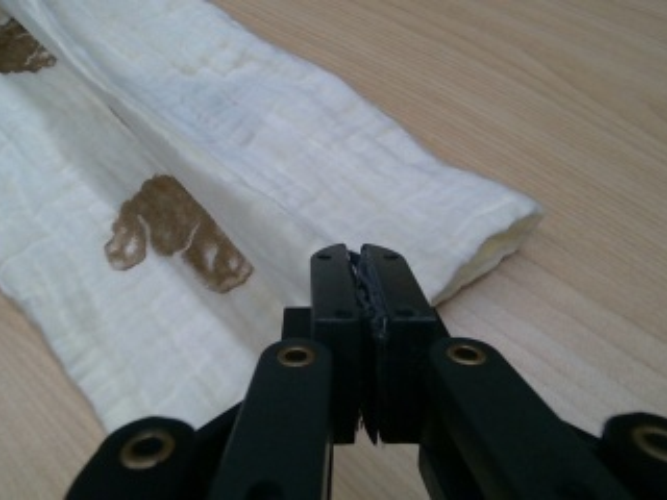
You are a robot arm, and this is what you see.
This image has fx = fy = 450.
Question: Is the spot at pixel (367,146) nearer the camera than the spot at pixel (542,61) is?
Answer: Yes.

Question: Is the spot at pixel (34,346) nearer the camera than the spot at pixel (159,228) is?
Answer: Yes.

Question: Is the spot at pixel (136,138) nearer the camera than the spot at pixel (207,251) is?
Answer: No.

